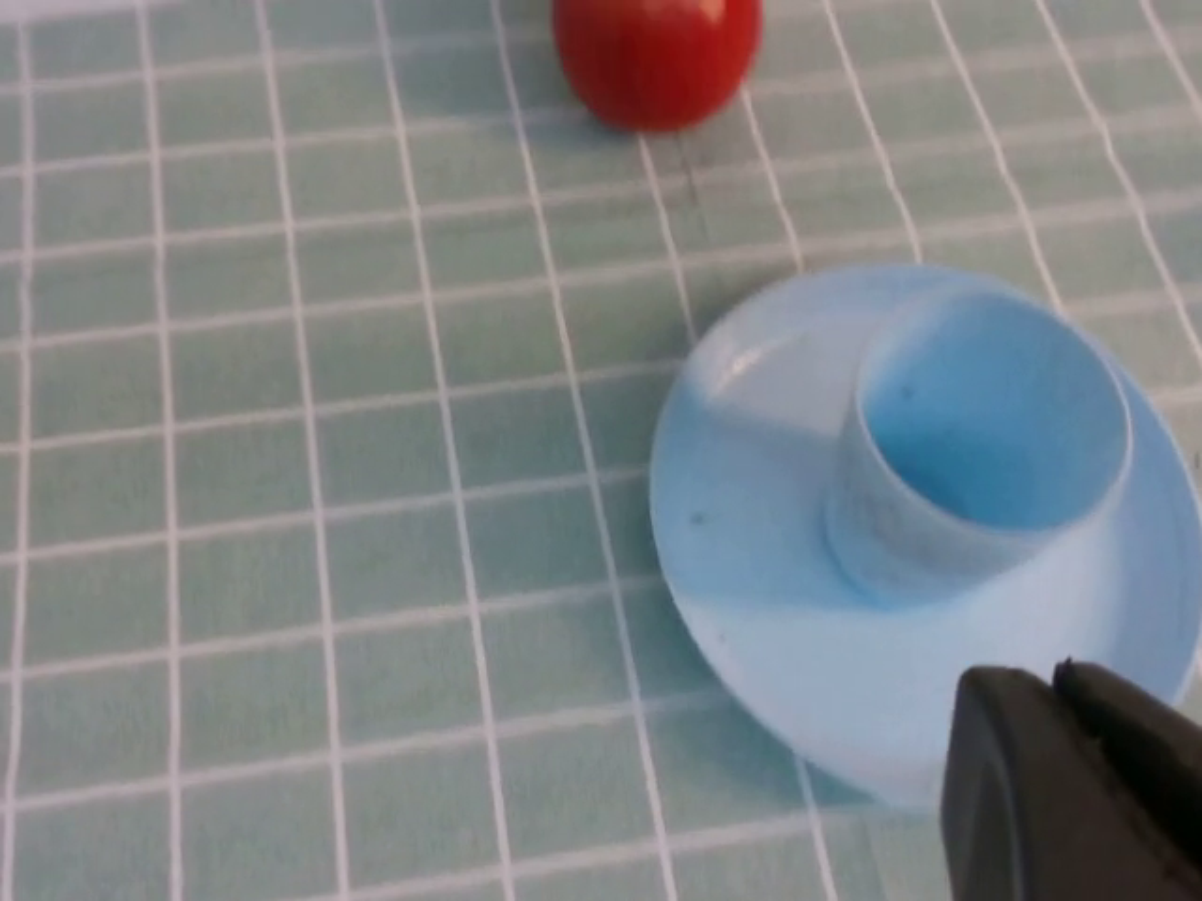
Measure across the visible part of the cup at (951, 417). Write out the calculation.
Physical span ≈ 8.3 cm
Edge pixels: (901, 308), (1019, 562)
Apparent span = √((1019 - 901)² + (562 - 308)²) = 280 px
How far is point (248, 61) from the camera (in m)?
0.49
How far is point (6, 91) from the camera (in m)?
0.48
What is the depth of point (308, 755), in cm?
36.3
